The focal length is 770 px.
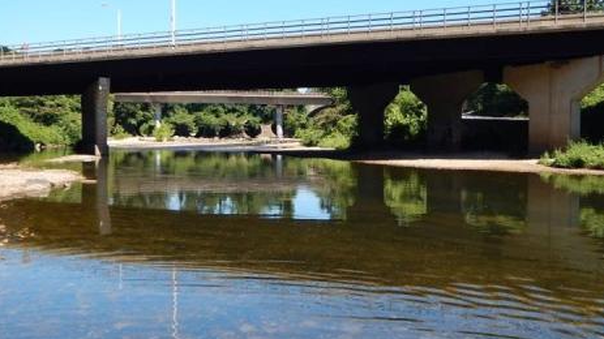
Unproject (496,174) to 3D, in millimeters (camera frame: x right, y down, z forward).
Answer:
(10323, 246, 40451)

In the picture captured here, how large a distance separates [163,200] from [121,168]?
74.1 feet

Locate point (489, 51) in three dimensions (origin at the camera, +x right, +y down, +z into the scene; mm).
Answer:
(11174, -7035, 45239)

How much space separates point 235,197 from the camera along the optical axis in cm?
2934

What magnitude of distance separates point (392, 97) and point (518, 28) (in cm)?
2713

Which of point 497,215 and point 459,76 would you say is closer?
point 497,215

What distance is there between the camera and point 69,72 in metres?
63.8

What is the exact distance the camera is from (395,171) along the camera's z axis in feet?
145

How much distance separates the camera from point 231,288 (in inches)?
499

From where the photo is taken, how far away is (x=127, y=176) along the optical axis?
42163mm

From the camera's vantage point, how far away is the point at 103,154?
66.4 metres

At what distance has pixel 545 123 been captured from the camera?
47.7 m

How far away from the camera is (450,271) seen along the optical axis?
45.7 ft

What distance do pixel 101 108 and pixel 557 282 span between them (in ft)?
189

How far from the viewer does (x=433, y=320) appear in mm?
10524

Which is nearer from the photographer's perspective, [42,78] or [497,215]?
[497,215]

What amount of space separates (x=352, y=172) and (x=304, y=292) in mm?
31493

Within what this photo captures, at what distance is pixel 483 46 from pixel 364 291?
117 ft

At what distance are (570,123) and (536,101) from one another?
2751mm

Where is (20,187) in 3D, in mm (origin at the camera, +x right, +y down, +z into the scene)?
(-11428, 705, 32816)

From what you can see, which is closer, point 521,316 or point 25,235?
point 521,316

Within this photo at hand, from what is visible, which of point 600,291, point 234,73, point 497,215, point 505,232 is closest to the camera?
point 600,291

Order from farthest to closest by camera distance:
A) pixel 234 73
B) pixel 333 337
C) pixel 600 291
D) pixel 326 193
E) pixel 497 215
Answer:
1. pixel 234 73
2. pixel 326 193
3. pixel 497 215
4. pixel 600 291
5. pixel 333 337
